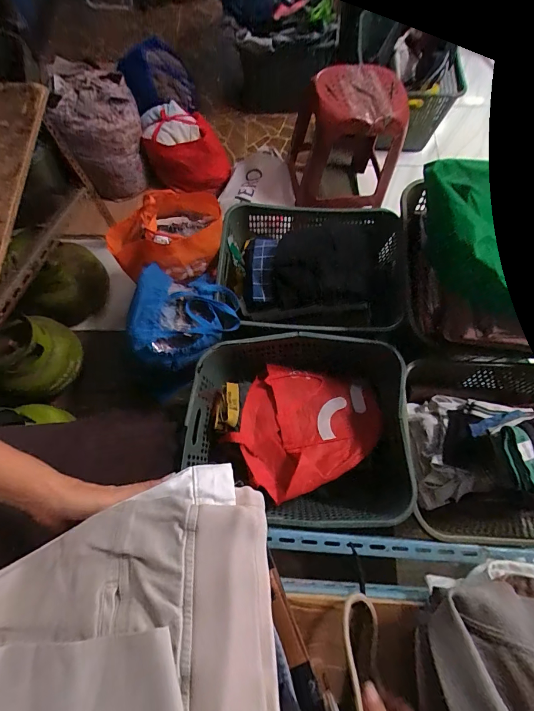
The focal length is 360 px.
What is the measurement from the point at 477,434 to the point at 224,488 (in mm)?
754

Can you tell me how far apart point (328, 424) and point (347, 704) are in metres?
0.651

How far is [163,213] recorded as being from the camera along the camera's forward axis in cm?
112.3

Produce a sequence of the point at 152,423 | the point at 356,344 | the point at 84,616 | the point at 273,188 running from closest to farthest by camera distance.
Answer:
the point at 84,616 → the point at 356,344 → the point at 152,423 → the point at 273,188

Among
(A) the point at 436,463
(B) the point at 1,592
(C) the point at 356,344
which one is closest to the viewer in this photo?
(B) the point at 1,592

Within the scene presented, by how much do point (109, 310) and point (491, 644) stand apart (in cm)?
137.6

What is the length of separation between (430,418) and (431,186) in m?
0.636

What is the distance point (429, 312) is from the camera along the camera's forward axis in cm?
99.8

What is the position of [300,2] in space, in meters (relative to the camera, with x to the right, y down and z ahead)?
(0.135, -1.415, 1.444)

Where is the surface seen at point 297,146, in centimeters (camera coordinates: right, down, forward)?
(14.2, -96.2, 165.6)

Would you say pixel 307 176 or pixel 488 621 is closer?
pixel 488 621

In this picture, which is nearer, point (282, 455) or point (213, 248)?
point (282, 455)

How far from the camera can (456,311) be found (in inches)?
35.82

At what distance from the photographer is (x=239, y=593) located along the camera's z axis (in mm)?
269

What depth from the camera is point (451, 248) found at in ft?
3.247

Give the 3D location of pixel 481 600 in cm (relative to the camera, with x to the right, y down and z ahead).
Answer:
(20.6, 23.4, 34.5)

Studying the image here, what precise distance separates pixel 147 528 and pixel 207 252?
89.3 cm

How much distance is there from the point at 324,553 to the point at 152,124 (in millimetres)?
1694

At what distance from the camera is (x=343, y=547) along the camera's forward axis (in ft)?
2.622

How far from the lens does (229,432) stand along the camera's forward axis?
969 millimetres

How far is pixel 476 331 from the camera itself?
2.780ft

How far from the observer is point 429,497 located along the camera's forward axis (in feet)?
2.950

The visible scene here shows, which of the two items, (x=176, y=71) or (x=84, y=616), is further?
(x=176, y=71)
